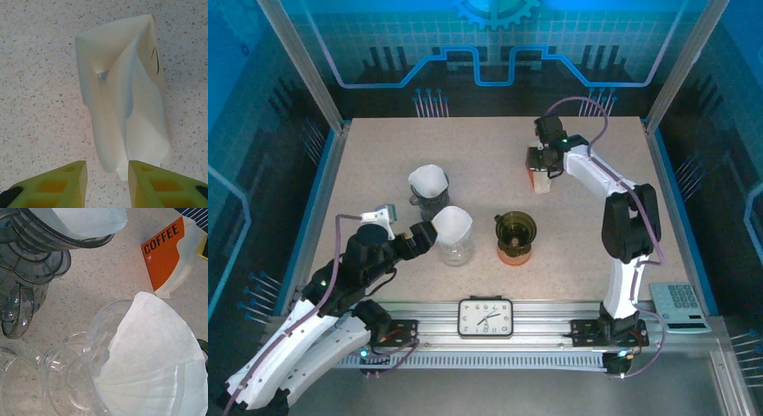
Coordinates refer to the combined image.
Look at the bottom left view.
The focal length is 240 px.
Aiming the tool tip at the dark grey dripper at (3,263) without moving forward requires 8.6 centimetres to the left and 1.9 centimetres up.
